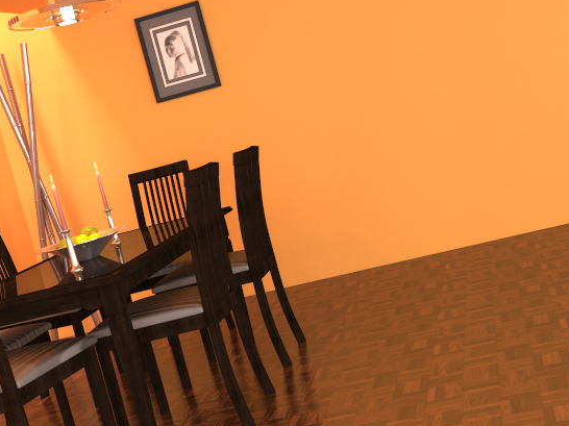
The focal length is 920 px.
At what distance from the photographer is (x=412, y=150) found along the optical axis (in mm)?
4640

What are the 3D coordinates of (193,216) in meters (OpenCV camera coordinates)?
(-0.27, 0.01, 2.79)

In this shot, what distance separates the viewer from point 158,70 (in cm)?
482

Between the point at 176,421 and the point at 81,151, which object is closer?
the point at 176,421

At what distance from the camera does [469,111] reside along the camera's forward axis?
455 cm

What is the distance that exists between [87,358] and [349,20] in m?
2.47

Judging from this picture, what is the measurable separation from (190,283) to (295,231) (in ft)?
4.87

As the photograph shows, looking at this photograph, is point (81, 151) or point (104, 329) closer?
point (104, 329)

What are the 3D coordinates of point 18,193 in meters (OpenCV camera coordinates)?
(-1.46, -0.11, 5.11)

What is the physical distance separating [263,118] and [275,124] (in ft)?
0.24

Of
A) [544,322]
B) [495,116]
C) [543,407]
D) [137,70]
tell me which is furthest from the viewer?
[137,70]

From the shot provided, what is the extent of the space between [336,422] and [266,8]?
258 centimetres

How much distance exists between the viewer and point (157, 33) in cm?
479

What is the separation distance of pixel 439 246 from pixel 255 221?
1.48 m

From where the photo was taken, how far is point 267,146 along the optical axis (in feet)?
15.7

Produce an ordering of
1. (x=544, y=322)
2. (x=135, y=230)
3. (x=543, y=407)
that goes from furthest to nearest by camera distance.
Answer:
(x=135, y=230), (x=544, y=322), (x=543, y=407)

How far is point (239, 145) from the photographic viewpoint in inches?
190

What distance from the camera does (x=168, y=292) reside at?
311cm

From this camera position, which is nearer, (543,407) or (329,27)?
(543,407)

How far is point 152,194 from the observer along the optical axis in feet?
13.9

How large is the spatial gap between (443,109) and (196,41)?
1317 millimetres

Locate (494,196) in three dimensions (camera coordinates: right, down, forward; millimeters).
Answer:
(1051, -84, 4596)

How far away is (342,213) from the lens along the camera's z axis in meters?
4.76
